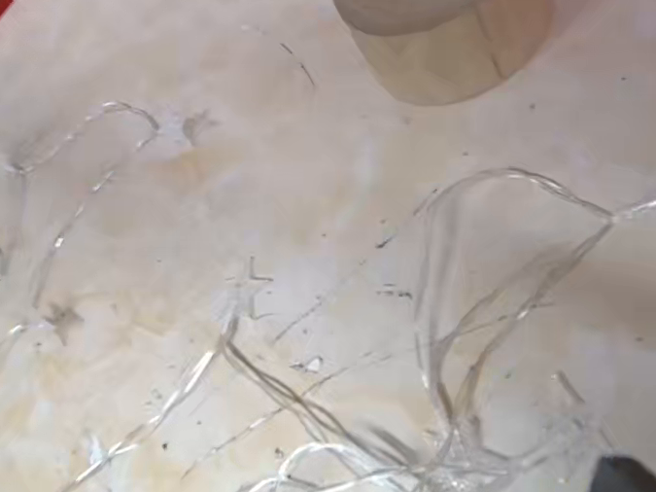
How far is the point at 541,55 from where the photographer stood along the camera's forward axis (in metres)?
0.308

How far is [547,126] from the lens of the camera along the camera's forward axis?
291 millimetres

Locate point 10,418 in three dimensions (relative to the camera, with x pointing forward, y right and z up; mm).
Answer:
(353, -173, -85)

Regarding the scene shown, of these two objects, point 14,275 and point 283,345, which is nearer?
point 283,345

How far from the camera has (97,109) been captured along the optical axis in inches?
17.51

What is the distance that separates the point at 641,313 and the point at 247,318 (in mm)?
164

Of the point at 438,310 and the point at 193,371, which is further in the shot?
the point at 193,371

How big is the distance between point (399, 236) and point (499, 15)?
10.0 centimetres

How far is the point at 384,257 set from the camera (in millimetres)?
300

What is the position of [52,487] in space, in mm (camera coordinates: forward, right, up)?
(322, -135, -107)

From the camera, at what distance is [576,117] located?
11.34 inches

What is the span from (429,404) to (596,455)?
0.190 ft

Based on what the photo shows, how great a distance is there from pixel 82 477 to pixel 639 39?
316 millimetres

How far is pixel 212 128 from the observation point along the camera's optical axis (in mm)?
385

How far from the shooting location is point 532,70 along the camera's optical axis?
307mm

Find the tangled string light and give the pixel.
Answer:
(439, 462)

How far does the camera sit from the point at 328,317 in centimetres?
29.8

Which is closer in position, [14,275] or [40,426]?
[40,426]
